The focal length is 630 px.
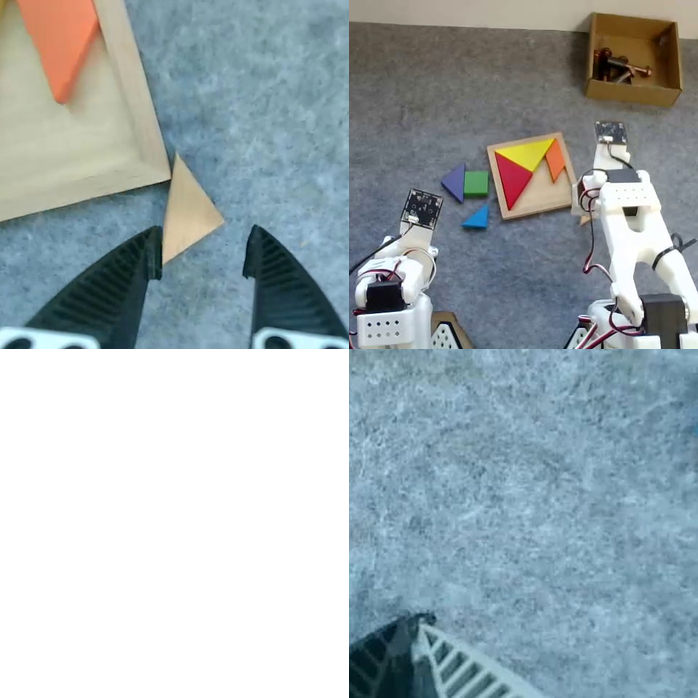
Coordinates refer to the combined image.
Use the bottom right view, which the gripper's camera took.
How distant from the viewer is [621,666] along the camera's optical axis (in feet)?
0.44

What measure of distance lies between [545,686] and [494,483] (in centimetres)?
4.4

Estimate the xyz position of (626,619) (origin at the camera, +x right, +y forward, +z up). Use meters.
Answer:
(0.021, 0.134, -0.020)

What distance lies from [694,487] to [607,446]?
0.02 m

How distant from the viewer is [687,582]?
0.13 m

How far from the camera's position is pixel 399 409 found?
142mm

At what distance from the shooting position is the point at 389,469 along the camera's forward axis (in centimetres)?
14.1

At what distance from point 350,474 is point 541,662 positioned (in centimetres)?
5.9

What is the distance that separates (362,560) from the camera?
0.14 meters

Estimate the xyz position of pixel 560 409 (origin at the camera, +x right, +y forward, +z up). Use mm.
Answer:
(8, 139, 24)

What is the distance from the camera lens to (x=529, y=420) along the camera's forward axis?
13.9 cm

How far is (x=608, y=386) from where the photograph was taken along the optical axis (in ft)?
0.45

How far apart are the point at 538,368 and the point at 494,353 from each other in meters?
0.01

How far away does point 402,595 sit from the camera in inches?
5.45

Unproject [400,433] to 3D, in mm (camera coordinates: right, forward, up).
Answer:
(-28, 142, 20)

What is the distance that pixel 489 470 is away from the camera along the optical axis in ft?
0.46

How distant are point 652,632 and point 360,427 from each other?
77mm
